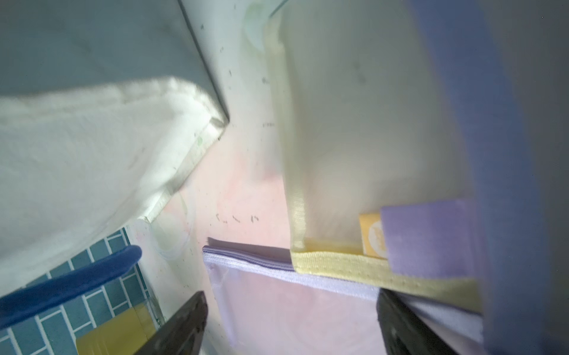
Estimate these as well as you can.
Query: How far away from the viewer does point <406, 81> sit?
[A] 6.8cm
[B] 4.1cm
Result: A
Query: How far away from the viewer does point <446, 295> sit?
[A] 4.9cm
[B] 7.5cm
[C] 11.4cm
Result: B
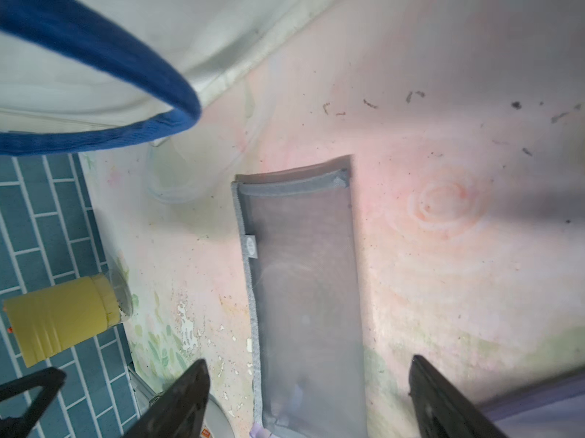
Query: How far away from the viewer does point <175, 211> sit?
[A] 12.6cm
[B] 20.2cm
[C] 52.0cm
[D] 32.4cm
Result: D
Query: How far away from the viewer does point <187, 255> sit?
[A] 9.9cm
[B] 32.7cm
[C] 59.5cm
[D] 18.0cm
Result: B
